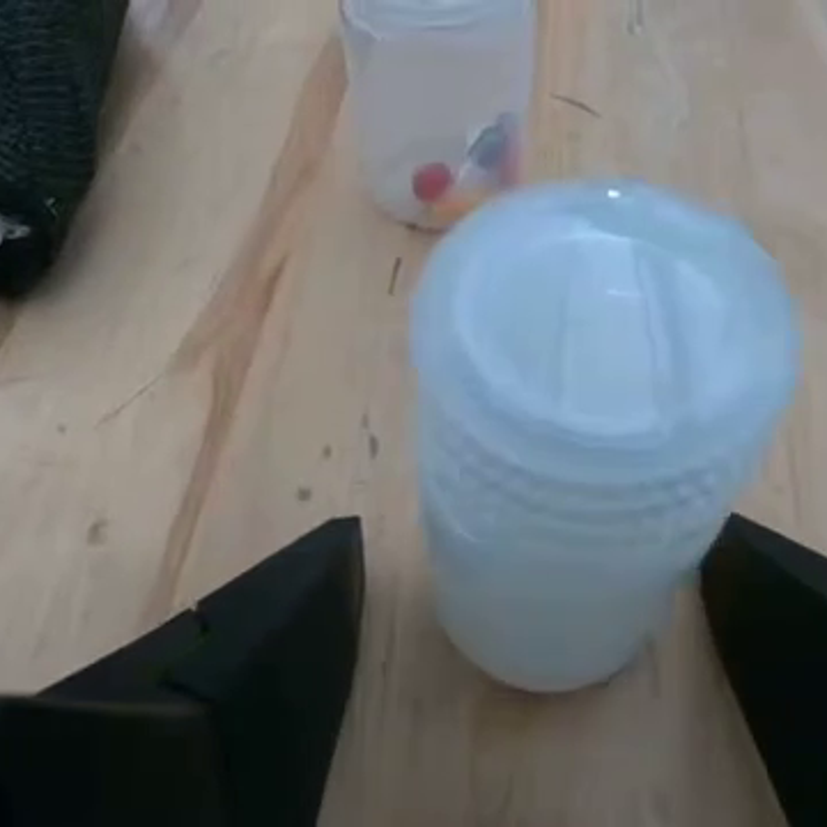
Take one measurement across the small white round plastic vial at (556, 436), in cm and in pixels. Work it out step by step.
Real size ~ 3.1 cm
Opposite edges: (418, 445), (776, 423)
Size in the image = sqrt((776 - 418)**2 + (445 - 423)**2) = 359 px
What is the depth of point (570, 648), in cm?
8.8
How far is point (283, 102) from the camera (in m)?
0.178
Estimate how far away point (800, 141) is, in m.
0.167
